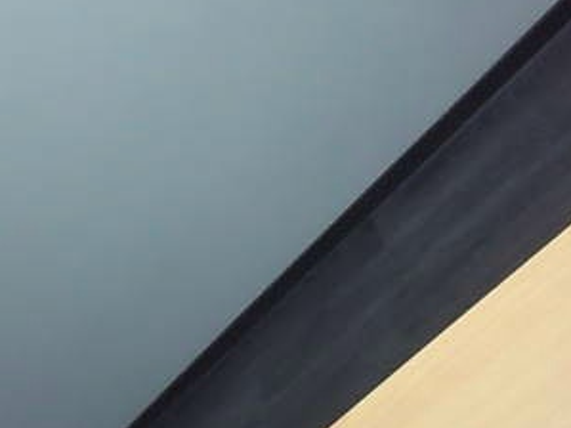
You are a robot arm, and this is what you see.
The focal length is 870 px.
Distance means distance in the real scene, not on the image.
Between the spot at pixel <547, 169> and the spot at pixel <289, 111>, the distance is 21.0 inches.
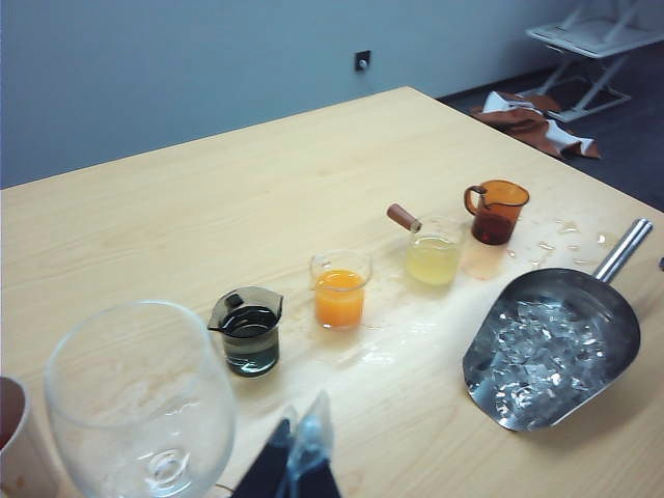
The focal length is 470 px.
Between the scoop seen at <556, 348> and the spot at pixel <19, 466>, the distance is 16.5 inches.
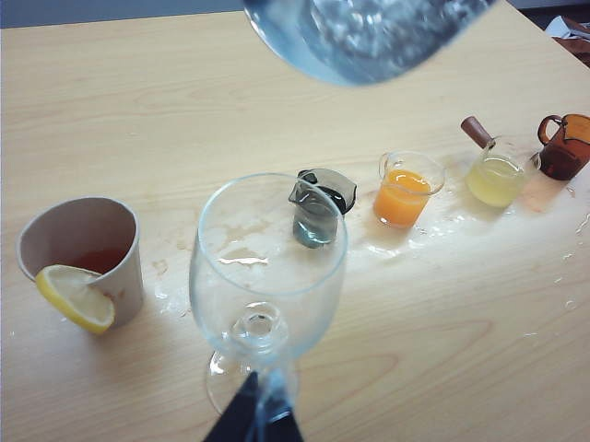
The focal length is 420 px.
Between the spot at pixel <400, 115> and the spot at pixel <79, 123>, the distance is 15.6 inches.
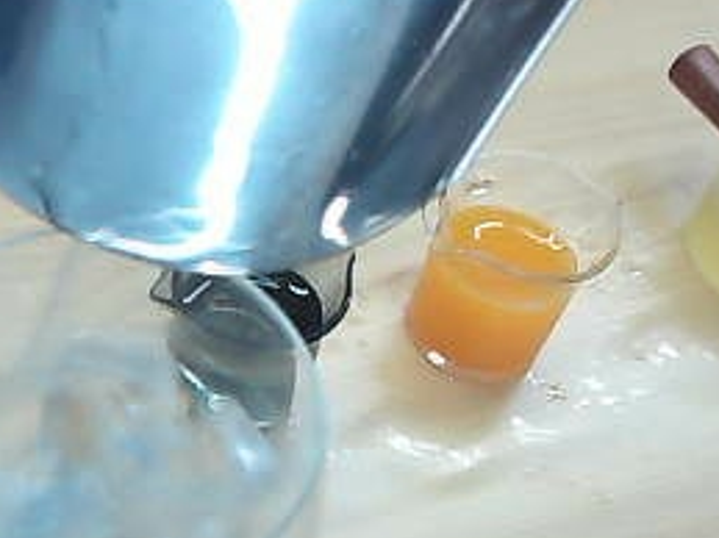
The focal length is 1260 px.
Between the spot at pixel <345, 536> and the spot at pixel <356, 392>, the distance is 2.3 inches.
